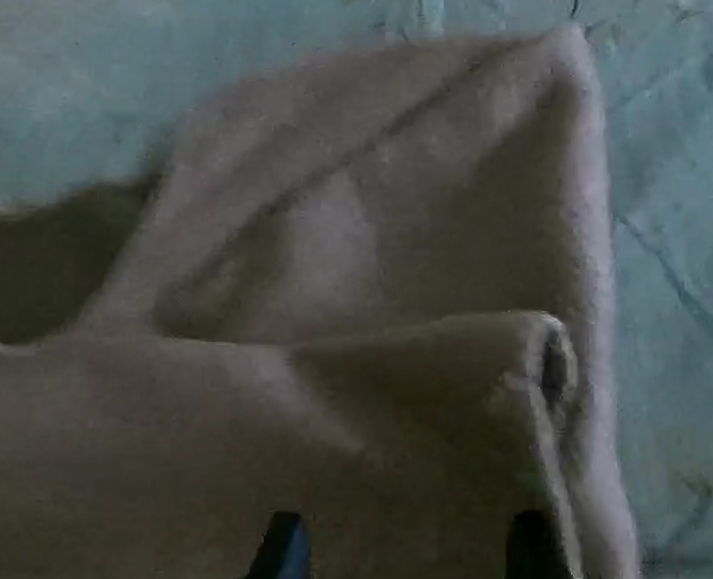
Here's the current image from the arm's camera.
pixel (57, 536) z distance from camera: 165 mm
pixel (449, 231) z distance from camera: 193 mm
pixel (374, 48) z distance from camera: 256 mm
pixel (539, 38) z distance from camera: 218 mm
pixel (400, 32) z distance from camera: 282 mm
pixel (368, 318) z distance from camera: 186 mm
